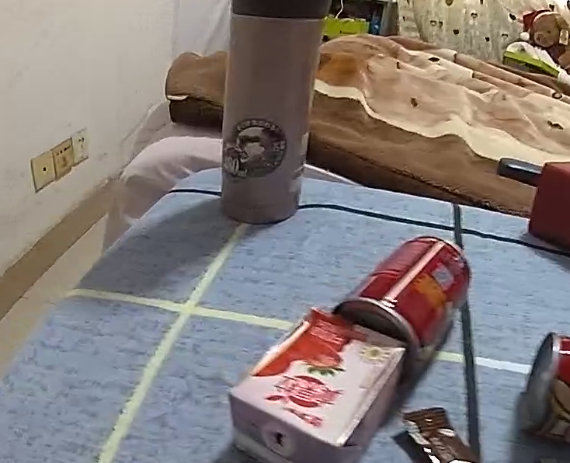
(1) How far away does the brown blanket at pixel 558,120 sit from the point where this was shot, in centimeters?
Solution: Maybe 94.3 centimeters.
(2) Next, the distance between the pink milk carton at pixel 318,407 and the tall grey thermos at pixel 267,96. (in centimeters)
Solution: That's roughly 22.5 centimeters.
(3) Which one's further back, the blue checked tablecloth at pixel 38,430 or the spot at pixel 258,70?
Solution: The spot at pixel 258,70 is the more distant one.
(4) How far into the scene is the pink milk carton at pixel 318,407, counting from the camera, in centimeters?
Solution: The depth is 17.2 centimeters.
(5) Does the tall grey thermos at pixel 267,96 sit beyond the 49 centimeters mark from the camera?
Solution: no
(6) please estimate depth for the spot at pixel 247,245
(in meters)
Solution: The camera is 0.345 meters from the spot at pixel 247,245.
